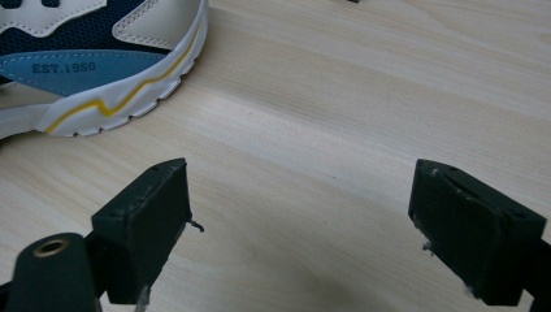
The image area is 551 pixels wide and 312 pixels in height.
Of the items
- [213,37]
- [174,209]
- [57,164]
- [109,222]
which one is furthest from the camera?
[213,37]

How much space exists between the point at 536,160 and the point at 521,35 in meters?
0.09

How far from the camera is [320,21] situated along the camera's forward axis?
7.64 inches

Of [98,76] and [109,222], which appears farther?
[98,76]

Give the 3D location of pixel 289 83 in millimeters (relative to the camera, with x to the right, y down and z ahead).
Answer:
(9, -44, 173)

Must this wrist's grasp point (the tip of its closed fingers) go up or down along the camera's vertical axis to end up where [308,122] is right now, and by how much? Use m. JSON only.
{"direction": "up", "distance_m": 0.025}

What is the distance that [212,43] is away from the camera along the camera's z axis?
0.626 ft

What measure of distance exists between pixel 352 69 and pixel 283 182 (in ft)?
0.28

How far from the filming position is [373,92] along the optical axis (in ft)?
0.55

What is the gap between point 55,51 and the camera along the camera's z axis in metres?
0.13

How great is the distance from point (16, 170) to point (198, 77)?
4.54 inches

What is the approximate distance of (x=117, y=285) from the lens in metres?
0.07

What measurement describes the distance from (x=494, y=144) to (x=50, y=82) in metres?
0.23

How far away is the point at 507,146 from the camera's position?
0.487ft

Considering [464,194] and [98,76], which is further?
[98,76]

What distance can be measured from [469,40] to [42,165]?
270 millimetres

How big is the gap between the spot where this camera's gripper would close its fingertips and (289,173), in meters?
0.04

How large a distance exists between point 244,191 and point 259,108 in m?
0.05

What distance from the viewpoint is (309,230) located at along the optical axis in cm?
13.6

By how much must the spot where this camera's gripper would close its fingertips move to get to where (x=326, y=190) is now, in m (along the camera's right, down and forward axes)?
(0.018, 0.011, 0.032)

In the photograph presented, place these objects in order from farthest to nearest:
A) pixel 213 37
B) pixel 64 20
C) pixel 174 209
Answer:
pixel 213 37 → pixel 64 20 → pixel 174 209

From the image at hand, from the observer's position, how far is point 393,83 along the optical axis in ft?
0.56

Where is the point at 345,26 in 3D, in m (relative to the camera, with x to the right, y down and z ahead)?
(0.047, -0.088, 0.191)

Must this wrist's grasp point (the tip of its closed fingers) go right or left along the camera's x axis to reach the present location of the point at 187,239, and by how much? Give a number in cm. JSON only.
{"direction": "left", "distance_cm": 5.1}

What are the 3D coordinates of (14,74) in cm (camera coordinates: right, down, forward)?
(-11.8, -3.7, 12.7)

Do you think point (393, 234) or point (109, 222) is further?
point (393, 234)

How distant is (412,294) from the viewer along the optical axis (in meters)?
0.12
